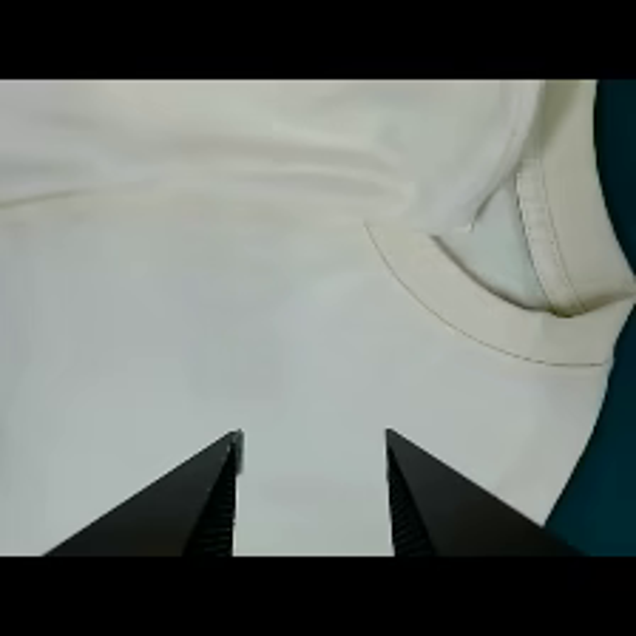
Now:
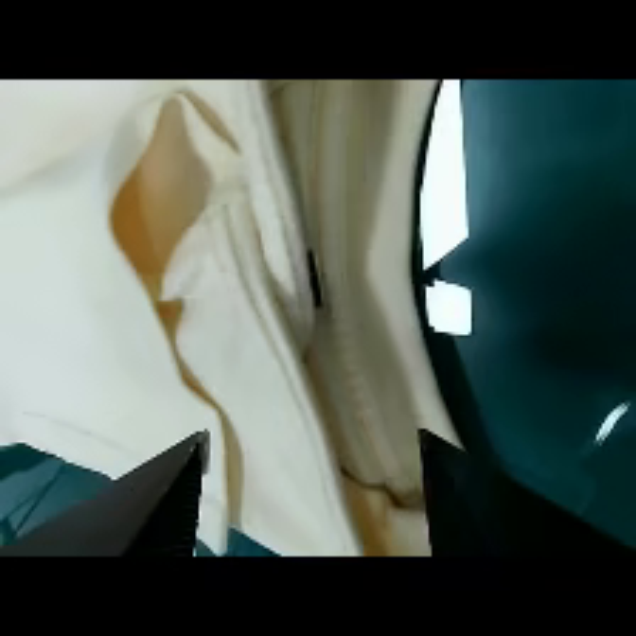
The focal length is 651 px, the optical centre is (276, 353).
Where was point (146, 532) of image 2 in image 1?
on the gripper
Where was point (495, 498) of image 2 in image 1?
on the gripper
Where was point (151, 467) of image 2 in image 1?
on the gripper
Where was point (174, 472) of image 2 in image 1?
on the gripper
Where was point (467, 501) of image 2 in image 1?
on the gripper
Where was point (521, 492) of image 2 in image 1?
on the gripper
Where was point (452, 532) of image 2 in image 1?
on the gripper
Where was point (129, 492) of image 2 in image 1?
on the gripper
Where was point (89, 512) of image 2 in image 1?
on the gripper
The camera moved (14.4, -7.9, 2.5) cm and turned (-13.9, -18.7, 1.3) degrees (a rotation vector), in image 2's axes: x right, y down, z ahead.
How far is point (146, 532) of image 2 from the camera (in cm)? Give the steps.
Match in image 1: it moves with the camera, so can't triangulate
Depth by eye ~ 12.4 cm
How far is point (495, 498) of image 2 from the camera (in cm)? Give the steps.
Match in image 1: it moves with the camera, so can't triangulate
Depth by eye ~ 12.9 cm
